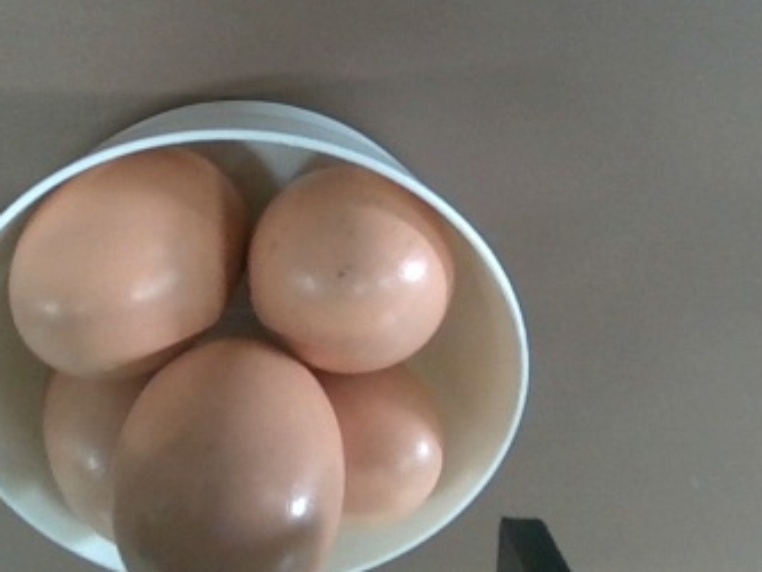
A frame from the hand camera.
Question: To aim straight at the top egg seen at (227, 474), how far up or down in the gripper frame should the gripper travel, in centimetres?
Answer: up by 1.6

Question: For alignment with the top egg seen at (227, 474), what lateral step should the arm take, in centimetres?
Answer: left by 0.3

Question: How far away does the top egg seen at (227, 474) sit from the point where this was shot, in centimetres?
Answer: 15.3

